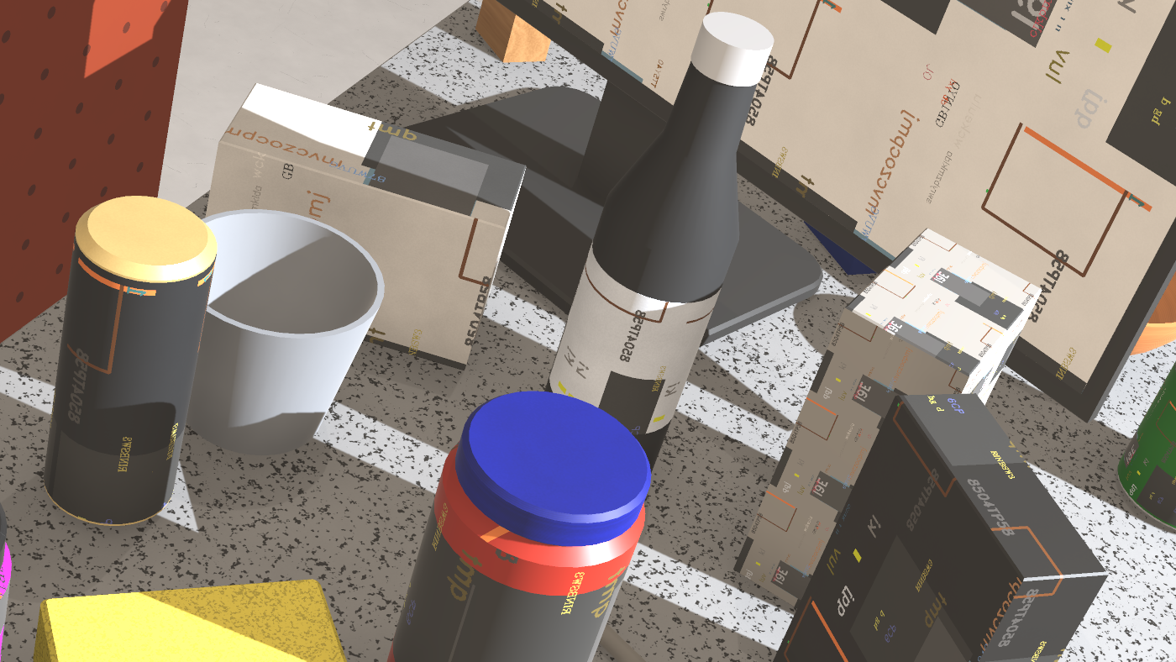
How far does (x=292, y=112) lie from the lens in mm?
907

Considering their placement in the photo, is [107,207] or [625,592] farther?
[625,592]

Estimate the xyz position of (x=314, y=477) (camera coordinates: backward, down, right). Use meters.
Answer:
(-0.838, 0.064, -0.120)

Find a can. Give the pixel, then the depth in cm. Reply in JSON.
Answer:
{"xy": [128, 358], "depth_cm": 72.5}

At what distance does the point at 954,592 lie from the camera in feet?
2.24

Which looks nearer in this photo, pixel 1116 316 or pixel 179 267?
pixel 179 267

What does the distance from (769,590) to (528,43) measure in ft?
1.50

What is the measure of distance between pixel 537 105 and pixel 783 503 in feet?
1.26

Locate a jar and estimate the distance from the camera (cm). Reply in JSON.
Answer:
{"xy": [526, 535], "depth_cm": 64.4}

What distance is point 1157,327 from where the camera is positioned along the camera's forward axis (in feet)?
3.37

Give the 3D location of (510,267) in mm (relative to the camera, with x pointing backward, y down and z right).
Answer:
(-1003, -33, -41)

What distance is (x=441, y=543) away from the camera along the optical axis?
668 millimetres

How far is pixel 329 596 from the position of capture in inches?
30.83

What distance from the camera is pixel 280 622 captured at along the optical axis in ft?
2.34

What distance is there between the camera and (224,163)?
87.8 cm

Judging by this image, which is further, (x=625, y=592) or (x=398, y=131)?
(x=398, y=131)

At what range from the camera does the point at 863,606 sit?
0.74 m

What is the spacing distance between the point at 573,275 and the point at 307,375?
8.93 inches

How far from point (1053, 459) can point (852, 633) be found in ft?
0.97
